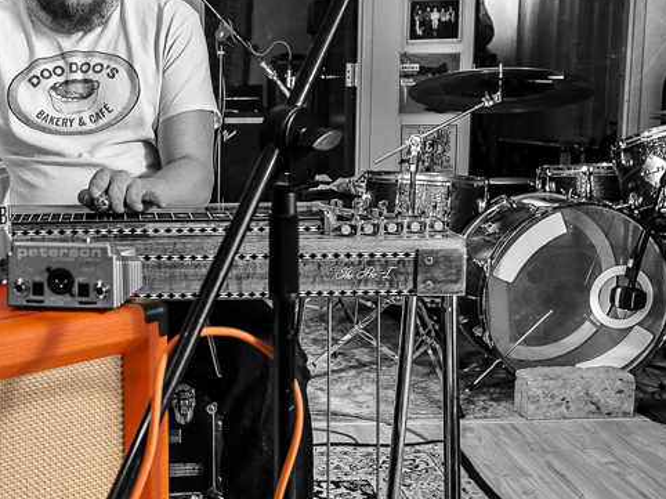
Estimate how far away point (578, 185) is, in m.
3.85
